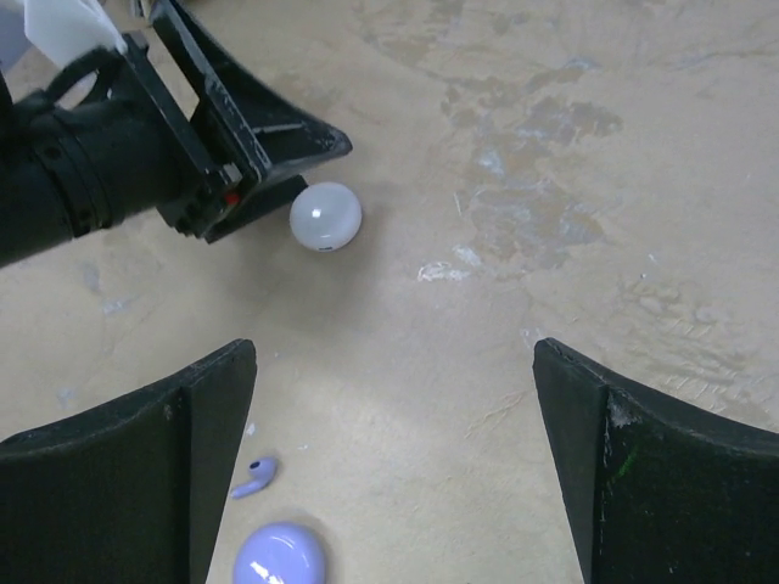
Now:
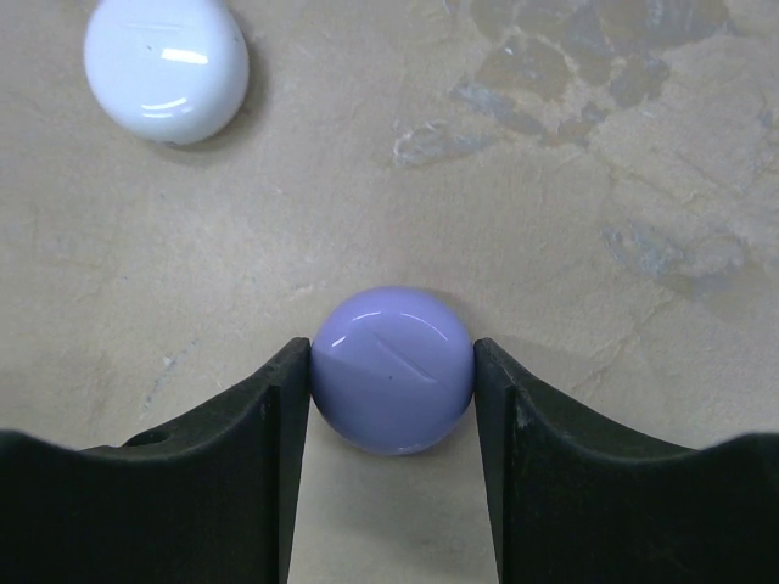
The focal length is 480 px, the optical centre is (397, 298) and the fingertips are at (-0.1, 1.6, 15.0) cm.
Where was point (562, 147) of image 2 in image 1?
[506, 284]
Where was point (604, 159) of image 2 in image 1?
[527, 293]
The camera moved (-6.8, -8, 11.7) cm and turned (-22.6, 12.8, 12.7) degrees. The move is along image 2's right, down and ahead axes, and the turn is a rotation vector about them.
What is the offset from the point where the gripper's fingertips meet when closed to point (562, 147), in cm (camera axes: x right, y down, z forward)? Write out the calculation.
Match in image 1: (506, 284)
Lens distortion: small
With the camera's turn undone = (506, 284) rotated by (22.6, -12.8, -12.7) degrees = (373, 71)
Shift in x = 373 - 562 = -189 px
Pixels from centre = 373 - 397 = -24 px
Depth = (focal length * move right - pixels from centre * move ahead) / shift = (480 * (-6.8) - (-24) * 11.7) / (-189) = (-3264 - (-280.8)) / (-189) = -2983.2 / (-189) = 15.8 cm
Right of the camera = (x - centre x) * depth / focal length = (562 - 397) * 15.8 / 480 = 5.4 cm
Down from the camera = (y - centre y) * depth / focal length = (147 - 298) * 15.8 / 480 = -5.0 cm
From the fingertips = (right, down, depth) - fingertips = (5.4, -5.0, 15.8) - (-0.1, 1.6, 15.0) = (5.5, -6.6, 0.8) cm
Between the fingers? no
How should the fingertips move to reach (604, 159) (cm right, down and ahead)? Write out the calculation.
Match in image 1: (527, 293)
Lens distortion: small
With the camera's turn undone = (527, 293) rotated by (22.6, -12.8, -12.7) degrees = (397, 78)
Shift in x = 397 - 604 = -207 px
Pixels from centre = 397 - 397 = 0 px
Depth = (focal length * move right - pixels from centre * move ahead) / shift = (480 * (-6.8) - 0 * 11.7) / (-207) = (-3264 - 0) / (-207) = -3264 / (-207) = 15.8 cm
Right of the camera = (x - centre x) * depth / focal length = (604 - 397) * 15.8 / 480 = 6.8 cm
Down from the camera = (y - centre y) * depth / focal length = (159 - 298) * 15.8 / 480 = -4.6 cm
From the fingertips = (right, down, depth) - fingertips = (6.8, -4.6, 15.8) - (-0.1, 1.6, 15.0) = (6.9, -6.2, 0.8) cm
Between the fingers? no
